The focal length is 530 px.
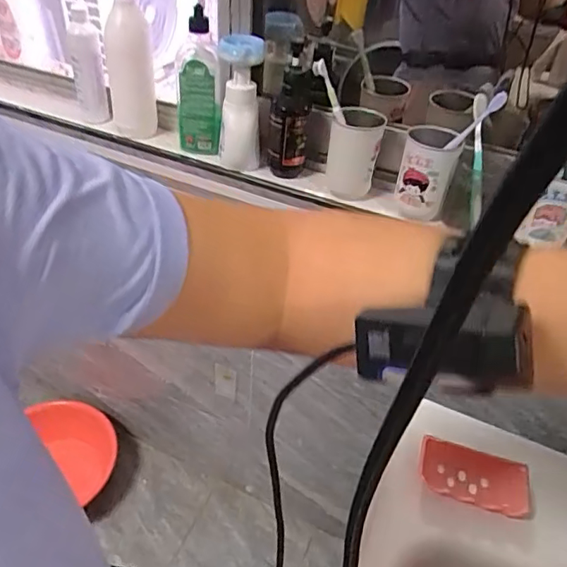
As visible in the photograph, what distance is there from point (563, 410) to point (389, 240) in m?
0.765

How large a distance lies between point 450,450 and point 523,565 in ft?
0.474

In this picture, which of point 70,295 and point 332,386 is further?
point 332,386

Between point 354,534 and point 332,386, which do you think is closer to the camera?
point 354,534

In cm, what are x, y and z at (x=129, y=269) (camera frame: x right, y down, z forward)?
(-6.6, -0.6, 22.4)

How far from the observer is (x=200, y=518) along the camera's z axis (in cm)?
144.2

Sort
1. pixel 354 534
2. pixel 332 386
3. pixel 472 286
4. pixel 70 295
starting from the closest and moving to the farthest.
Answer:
pixel 472 286, pixel 354 534, pixel 70 295, pixel 332 386

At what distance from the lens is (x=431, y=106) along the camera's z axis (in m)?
0.907

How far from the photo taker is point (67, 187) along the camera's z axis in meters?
0.214

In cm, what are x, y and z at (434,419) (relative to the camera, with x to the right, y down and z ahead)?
(20.4, 18.5, 71.2)

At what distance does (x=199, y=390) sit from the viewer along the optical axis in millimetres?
1333

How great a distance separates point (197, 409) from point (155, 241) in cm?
122.8

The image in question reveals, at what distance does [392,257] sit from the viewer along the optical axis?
0.255 meters

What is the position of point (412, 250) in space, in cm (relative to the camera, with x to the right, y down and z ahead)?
(6.1, -1.6, 25.1)

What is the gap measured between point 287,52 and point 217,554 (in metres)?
1.217

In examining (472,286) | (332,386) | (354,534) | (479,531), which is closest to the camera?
(472,286)

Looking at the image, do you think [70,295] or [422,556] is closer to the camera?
[70,295]

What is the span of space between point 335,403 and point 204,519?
2.016 ft

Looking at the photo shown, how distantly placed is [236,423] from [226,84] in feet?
2.764

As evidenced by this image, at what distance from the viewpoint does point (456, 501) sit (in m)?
0.621

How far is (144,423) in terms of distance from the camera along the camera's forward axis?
5.141 ft

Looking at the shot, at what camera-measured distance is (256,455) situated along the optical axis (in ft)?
4.641

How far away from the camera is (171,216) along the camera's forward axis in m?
0.243
